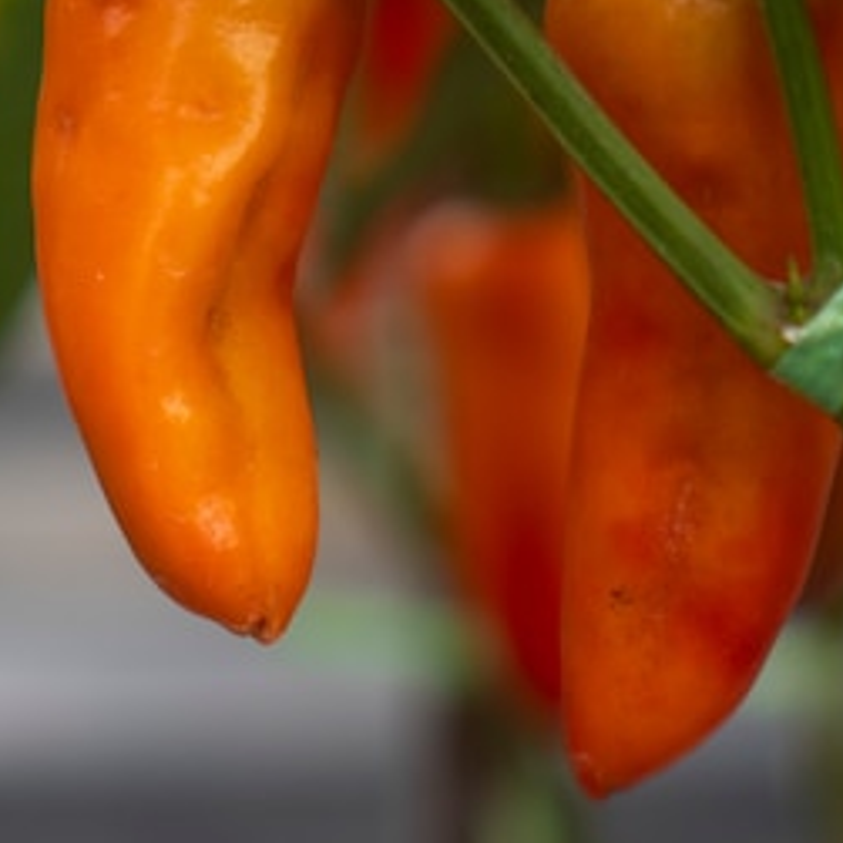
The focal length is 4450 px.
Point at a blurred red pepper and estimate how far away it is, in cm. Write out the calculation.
Position in the image: (505, 418)
Opposite edges: (492, 209), (525, 706)
Span in pixels = √((525 − 492)² + (706 − 209)²) = 498 px
Actual span ≈ 7.3 cm
Distance = focal length × actual span ÷ span in pixels = 4450 × 7.3 ÷ 498 = 65.2 cm
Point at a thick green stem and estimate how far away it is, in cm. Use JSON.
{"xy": [787, 45], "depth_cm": 40.8}
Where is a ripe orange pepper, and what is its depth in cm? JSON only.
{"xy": [666, 361], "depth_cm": 42.7}
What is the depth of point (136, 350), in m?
0.42
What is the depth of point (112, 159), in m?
0.42
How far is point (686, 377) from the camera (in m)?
0.43
